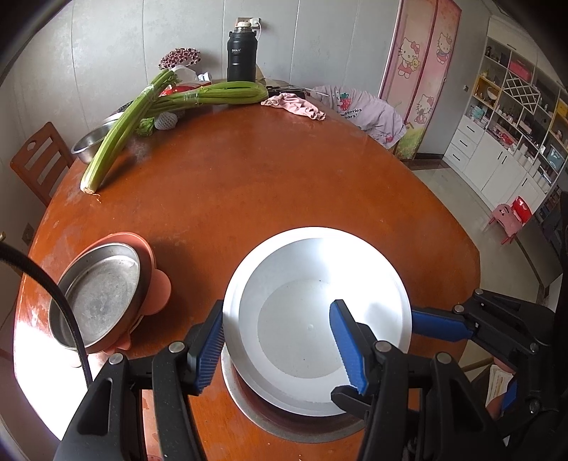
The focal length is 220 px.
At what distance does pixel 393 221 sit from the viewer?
0.997 feet

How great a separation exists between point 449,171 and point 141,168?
10.697 feet

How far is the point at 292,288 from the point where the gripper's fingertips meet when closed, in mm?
21

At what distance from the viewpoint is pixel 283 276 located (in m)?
0.14

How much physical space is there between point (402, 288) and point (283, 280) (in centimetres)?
7.8

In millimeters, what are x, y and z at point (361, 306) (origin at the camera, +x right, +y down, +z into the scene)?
(56, 41, 143)

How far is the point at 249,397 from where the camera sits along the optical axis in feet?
0.41

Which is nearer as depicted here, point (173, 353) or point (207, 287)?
point (173, 353)

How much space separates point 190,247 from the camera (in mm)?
248

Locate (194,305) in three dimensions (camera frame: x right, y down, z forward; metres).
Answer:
(-0.090, 0.059, 0.206)

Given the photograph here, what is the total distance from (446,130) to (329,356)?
3.04m

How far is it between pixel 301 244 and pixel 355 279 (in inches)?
1.84

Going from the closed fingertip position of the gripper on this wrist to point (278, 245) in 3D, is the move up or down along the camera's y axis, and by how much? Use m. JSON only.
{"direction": "up", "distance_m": 0.036}

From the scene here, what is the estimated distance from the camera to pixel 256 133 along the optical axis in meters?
0.44

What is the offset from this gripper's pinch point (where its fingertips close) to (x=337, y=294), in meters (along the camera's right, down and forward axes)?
(0.041, -0.001, 0.022)

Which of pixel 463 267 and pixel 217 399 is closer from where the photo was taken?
pixel 217 399

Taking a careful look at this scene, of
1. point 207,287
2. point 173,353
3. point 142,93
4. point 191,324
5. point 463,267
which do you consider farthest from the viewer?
point 142,93

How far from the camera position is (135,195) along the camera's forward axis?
0.30m

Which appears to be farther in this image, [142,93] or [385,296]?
[142,93]

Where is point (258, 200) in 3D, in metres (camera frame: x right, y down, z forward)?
(-0.032, -0.067, 0.303)

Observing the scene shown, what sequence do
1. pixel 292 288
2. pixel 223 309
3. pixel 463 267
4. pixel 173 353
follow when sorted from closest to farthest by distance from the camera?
pixel 173 353 → pixel 223 309 → pixel 292 288 → pixel 463 267

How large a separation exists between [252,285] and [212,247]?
147 mm

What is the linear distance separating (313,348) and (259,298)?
5.0 cm

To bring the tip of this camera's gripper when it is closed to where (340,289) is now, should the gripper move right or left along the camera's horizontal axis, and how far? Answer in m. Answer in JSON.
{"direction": "right", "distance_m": 0.043}

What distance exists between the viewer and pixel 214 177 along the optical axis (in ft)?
1.09

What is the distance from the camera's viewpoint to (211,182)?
323mm

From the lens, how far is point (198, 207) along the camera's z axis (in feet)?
0.94
